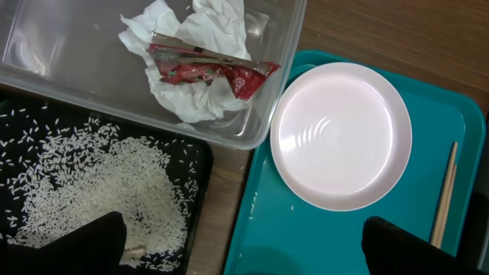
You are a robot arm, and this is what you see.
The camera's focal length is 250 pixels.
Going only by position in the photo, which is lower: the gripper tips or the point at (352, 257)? the point at (352, 257)
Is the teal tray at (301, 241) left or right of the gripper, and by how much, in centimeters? right: 7.5 cm
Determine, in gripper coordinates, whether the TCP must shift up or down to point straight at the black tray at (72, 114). down
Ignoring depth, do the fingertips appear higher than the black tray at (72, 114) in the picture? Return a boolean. false
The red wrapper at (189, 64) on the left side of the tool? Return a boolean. true
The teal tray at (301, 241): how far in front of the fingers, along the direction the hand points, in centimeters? ~16.3 cm
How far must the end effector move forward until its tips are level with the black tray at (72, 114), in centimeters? ~20.5 cm
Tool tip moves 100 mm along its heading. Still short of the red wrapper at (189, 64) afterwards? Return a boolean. true
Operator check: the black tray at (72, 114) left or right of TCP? left
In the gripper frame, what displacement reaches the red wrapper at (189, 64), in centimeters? left: 5.7 cm, up: 2.8 cm, forward: 18.9 cm
